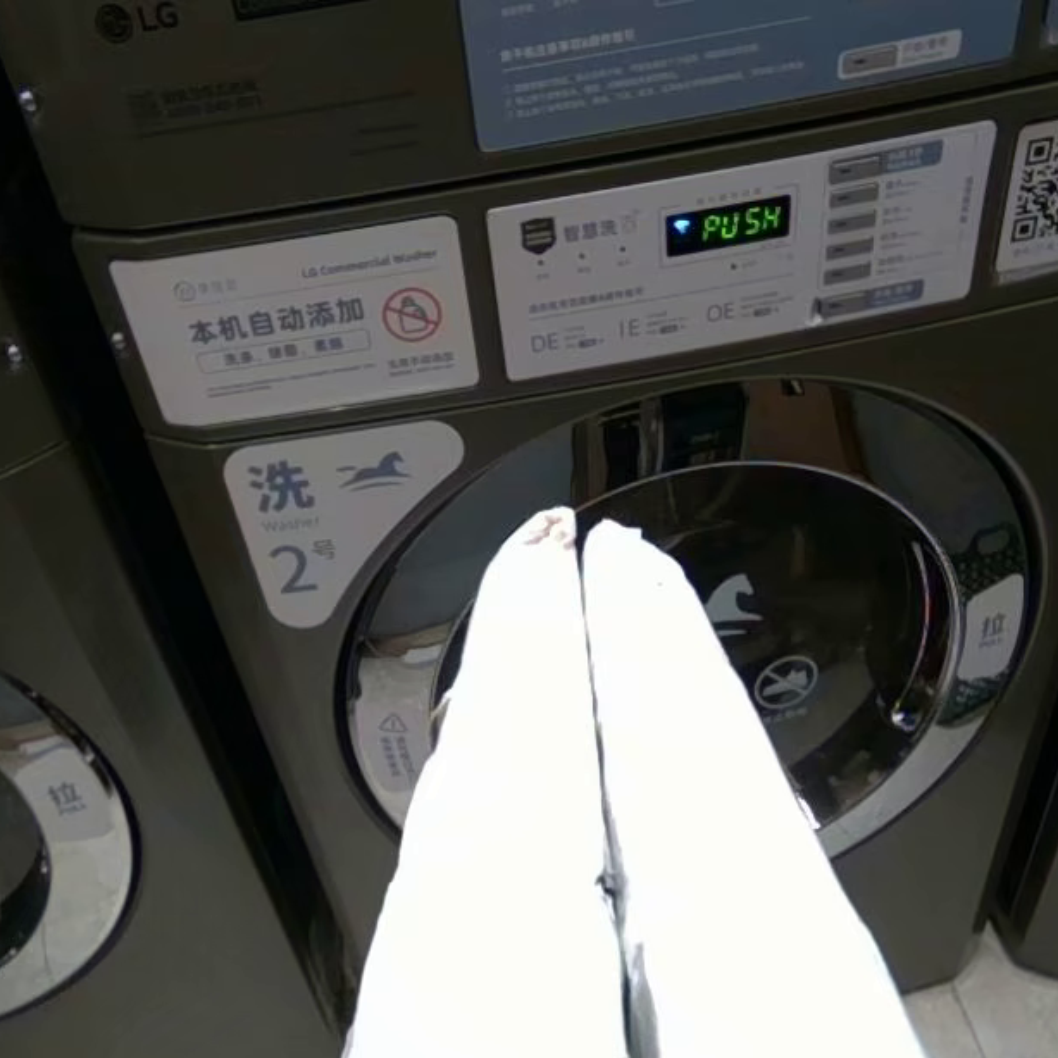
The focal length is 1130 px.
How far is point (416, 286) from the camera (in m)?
0.62
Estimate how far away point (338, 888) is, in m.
1.02
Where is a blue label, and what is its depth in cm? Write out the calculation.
Position in the image: (591, 66)
Opposite edges: (469, 75), (919, 75)
Size in the image = 919 - 469 = 450 px
Physical size ≈ 23.1 cm
Distance = focal length × physical size / size in the image = 1130 × 23.1 / 450 = 58.0 cm
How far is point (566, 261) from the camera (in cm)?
62.0
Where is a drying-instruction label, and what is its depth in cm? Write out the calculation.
Position in the image: (293, 324)
Opposite edges: (138, 347), (468, 301)
Size in the image = √((468 - 138)² + (347 - 301)²) = 333 px
Physical size ≈ 18.8 cm
Distance = focal length × physical size / size in the image = 1130 × 18.8 / 333 = 63.8 cm
